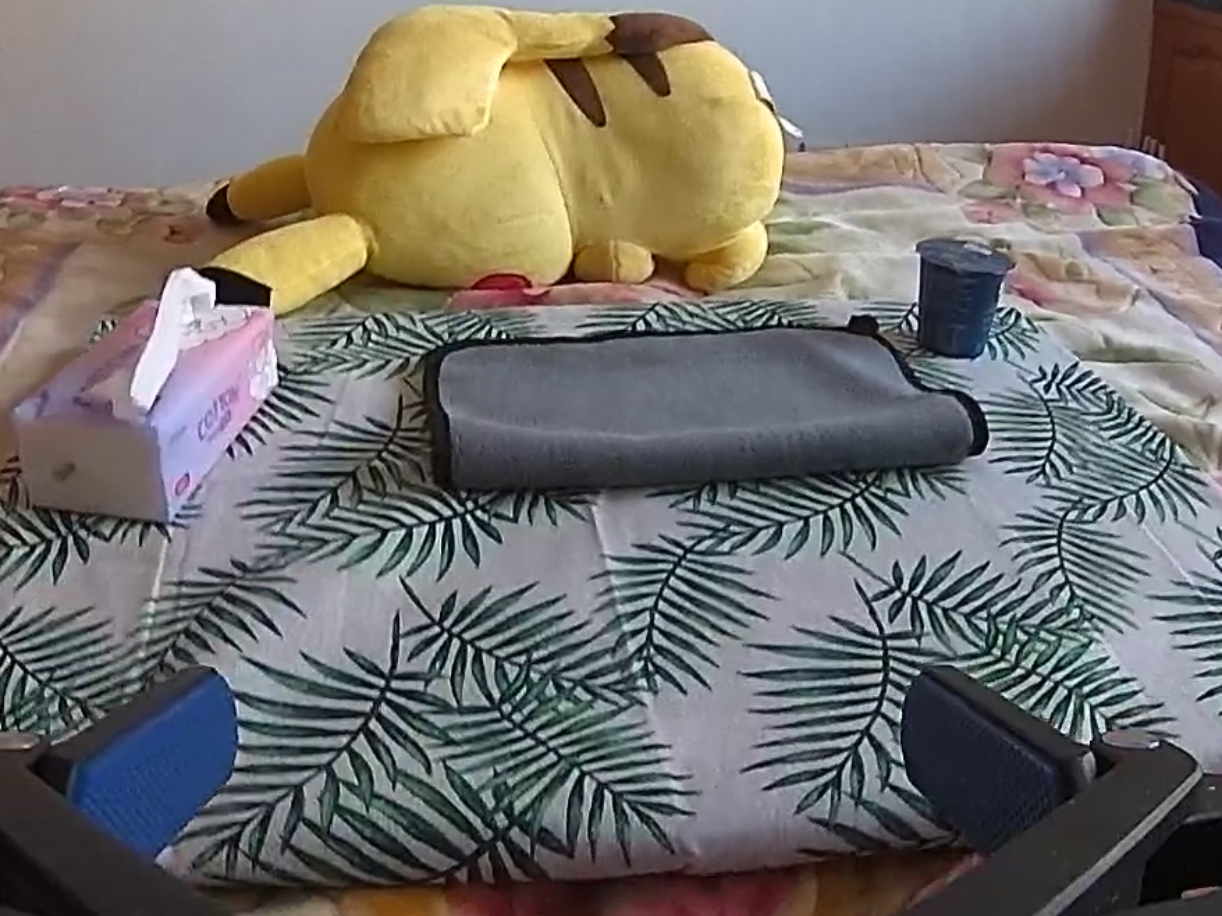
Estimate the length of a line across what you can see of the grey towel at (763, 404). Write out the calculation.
Actual span: about 26.7 cm
Endpoints: (431, 421), (960, 395)
Apparent span = sqrt((960 - 431)^2 + (421 - 395)^2) = 530 px
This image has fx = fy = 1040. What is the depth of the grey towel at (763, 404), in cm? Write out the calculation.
Depth = focal length * actual span / apparent span = 1040 * 26.7 / 530 = 52.4 cm
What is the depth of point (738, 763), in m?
0.321
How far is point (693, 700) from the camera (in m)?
0.355
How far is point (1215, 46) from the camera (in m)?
1.474
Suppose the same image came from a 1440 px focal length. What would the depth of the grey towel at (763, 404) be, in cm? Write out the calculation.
Depth = focal length * actual span / apparent span = 1440 * 26.7 / 530 = 72.5 cm
